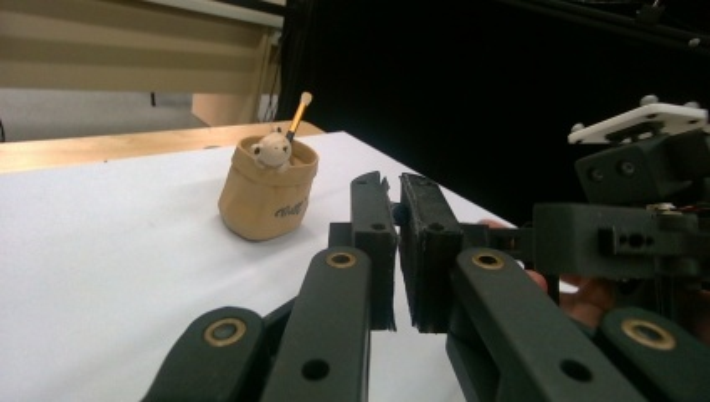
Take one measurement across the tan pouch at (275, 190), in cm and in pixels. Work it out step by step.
True size ≈ 7.3 cm
Endpoints: (228, 175), (306, 200)
Apparent size = √((306 - 228)² + (200 - 175)²) = 82 px
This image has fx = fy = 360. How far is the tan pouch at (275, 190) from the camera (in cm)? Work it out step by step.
Distance = focal length × true size / apparent size = 360 × 7.3 / 82 = 32.0 cm
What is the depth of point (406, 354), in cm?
27.1
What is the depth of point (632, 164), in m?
0.17
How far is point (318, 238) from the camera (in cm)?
36.3
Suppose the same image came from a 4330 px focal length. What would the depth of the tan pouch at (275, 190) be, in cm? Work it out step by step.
Distance = focal length × true size / apparent size = 4330 × 7.3 / 82 = 385.5 cm
